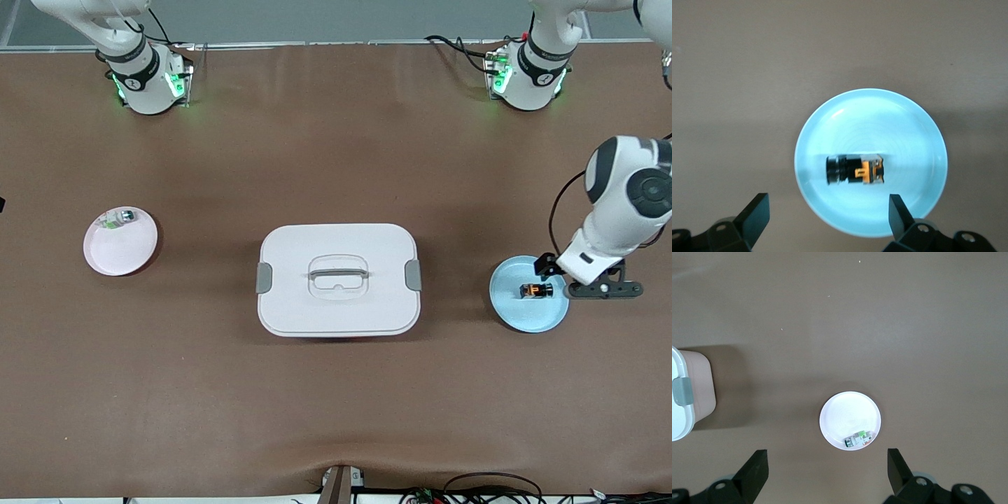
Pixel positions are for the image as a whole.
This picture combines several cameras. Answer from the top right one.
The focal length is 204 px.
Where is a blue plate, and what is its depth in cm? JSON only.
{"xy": [845, 136], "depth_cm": 26.3}
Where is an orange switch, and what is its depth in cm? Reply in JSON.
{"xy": [854, 170], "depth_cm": 22.8}
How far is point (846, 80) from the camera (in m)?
0.264
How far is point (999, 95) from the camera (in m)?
0.245
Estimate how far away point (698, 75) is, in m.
0.286
